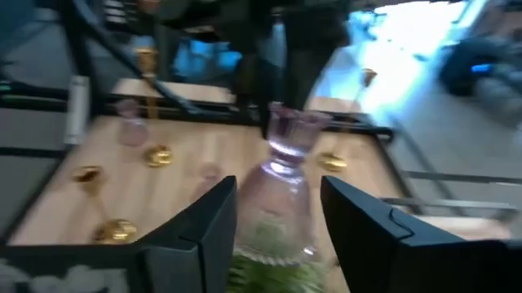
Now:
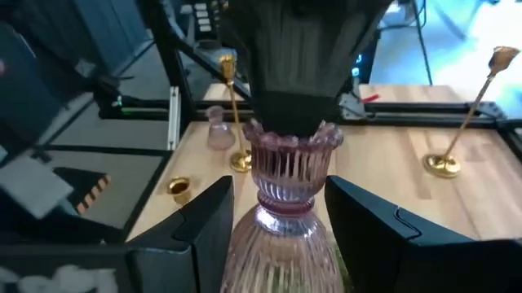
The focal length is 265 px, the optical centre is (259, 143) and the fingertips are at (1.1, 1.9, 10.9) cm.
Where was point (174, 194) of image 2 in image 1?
[82, 181]
